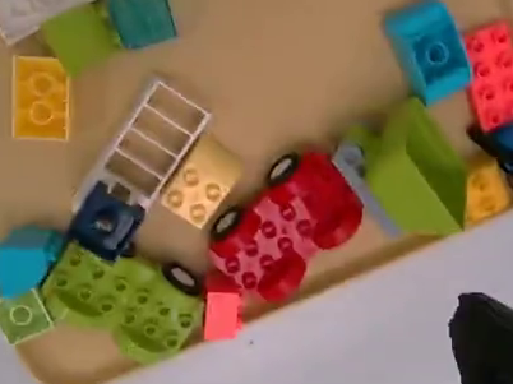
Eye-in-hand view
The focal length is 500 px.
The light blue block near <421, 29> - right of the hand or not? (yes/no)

yes

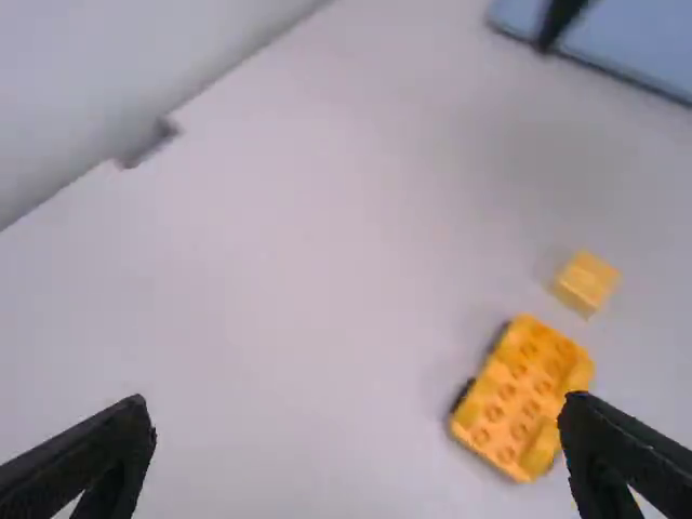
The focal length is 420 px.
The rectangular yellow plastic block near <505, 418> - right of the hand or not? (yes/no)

yes

